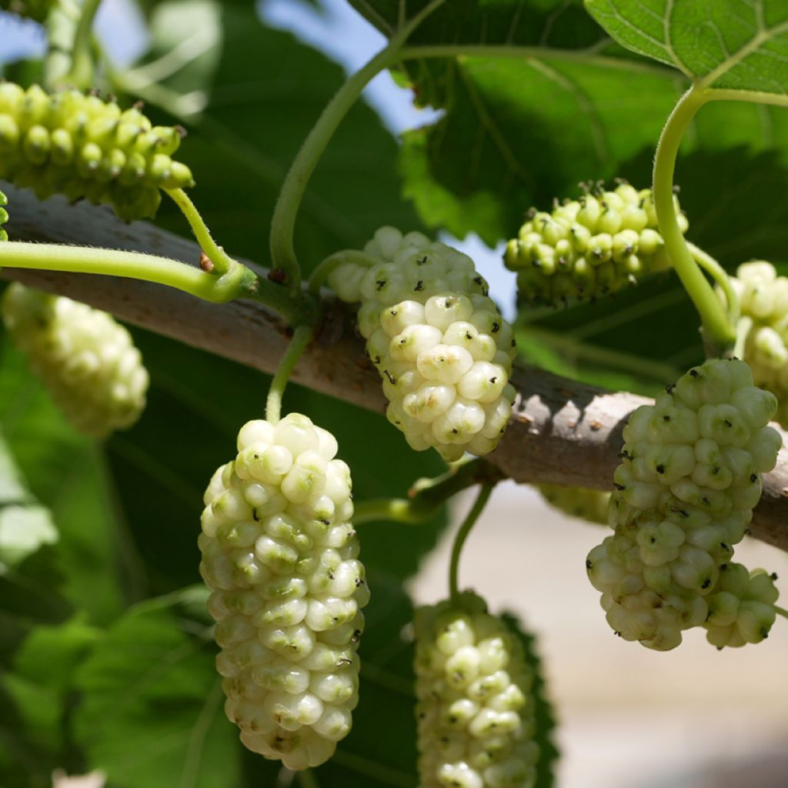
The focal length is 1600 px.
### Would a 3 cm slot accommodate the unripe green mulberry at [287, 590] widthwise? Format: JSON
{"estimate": true}

